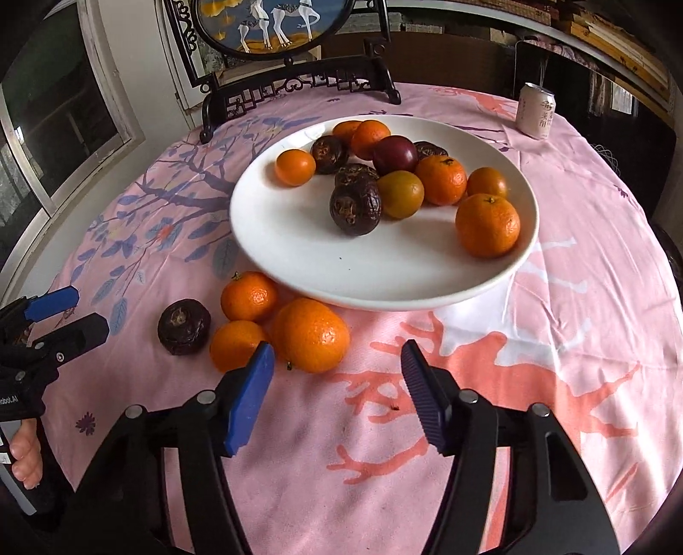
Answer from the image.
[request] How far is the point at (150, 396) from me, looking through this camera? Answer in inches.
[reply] It's about 5.4 inches away.
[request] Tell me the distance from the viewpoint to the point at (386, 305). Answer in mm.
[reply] It's roughly 123 millimeters from the lens.
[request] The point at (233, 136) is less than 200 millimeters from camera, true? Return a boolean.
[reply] False
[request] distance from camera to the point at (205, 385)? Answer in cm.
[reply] I'd say 14.1 centimeters.
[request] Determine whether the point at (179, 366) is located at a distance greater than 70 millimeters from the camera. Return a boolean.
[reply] True
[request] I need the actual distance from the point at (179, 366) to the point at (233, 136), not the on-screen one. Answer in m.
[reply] The distance is about 0.396 meters.
